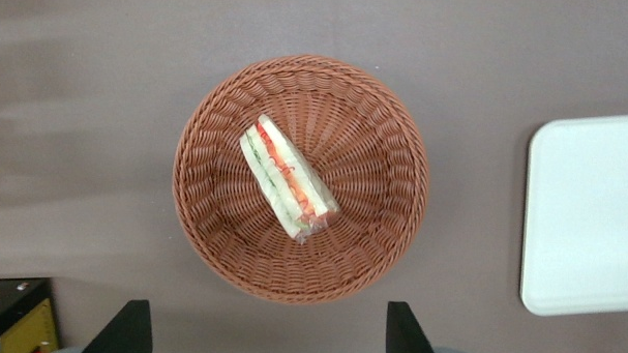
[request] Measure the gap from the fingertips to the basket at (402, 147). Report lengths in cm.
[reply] My estimate: 33.7 cm.
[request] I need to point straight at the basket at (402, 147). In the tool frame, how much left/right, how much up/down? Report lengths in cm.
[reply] Move the gripper 13.0 cm to the right and 3.7 cm up.
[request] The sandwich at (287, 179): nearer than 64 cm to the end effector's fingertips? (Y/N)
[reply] Y
